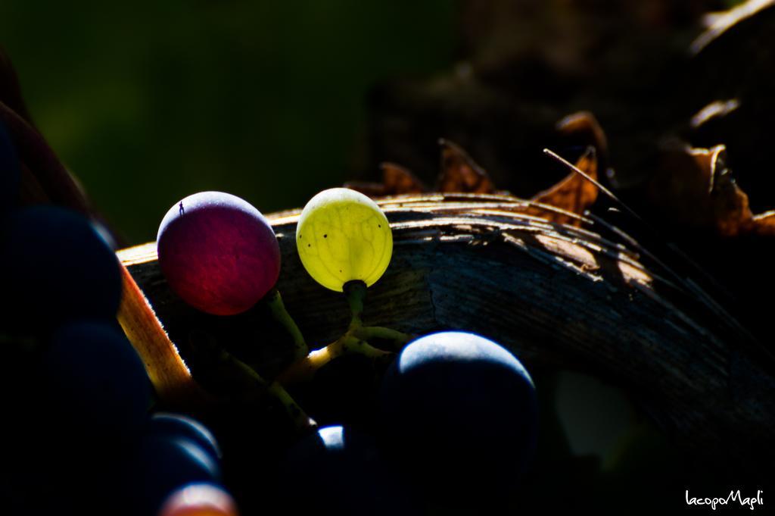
Checking: how far is the grape stem near (348, 342) from my camera right now? [mm] Roughly is fine. -> 103
How far off is the dark blue grape near (459, 414) from whoever took this picture? [mm] Roughly is fine. -> 94
Camera distance of the yellow green grape near (343, 238)? [mm] Roughly is fine. -> 106
From the camera, how far is the green stem near (256, 383)? [mm] Roughly is fine. -> 104
How far does the camera sit from the red grape near (219, 252)? [mm] Roughly is fine. -> 103
